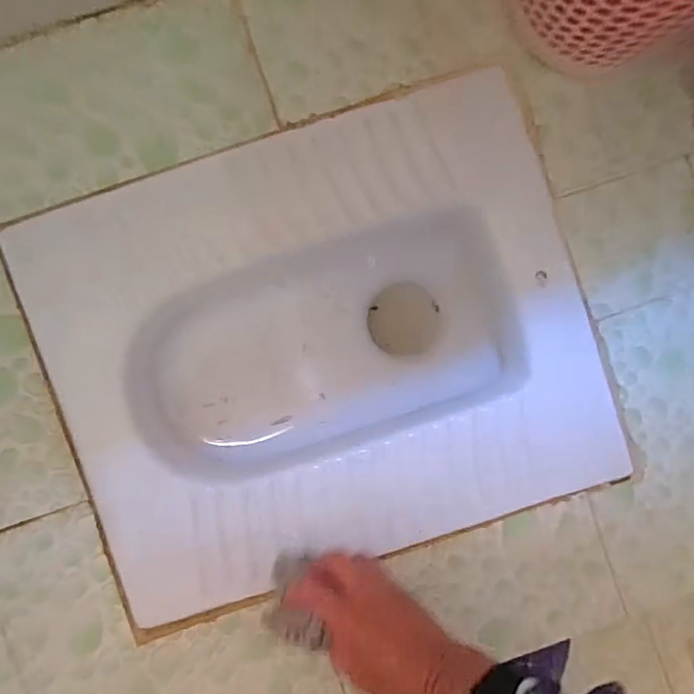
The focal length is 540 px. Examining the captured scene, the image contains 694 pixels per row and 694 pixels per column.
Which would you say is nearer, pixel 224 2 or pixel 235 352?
pixel 224 2

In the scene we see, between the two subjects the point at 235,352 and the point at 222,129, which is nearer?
the point at 222,129

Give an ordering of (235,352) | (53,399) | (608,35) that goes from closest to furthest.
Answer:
(608,35) → (53,399) → (235,352)

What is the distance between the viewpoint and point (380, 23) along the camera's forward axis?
525 millimetres

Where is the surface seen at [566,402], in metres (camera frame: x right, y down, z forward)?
(0.217, 0.057, 0.554)

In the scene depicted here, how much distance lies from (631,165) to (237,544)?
52.9cm

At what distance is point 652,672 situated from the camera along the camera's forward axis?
74.0cm

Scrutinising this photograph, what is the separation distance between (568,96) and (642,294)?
7.96 inches

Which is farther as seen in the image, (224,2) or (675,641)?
(675,641)

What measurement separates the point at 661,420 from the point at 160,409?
0.51 m

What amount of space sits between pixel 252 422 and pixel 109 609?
0.784ft

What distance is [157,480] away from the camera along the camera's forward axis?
53.0 cm

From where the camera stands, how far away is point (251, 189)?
0.55 metres

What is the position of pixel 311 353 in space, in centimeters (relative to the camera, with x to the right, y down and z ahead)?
(-4.4, 0.9, 64.7)

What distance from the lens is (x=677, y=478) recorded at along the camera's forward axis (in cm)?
55.0

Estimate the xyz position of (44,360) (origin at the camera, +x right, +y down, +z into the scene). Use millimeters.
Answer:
(-296, 14, 515)

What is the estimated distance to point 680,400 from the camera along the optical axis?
1.806 ft

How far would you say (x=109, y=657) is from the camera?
0.52m

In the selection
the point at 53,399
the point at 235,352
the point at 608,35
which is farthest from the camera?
the point at 235,352

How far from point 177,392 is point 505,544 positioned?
376mm

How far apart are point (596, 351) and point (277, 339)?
340 millimetres

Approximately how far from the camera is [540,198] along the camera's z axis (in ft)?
1.77

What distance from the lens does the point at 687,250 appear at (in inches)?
21.60
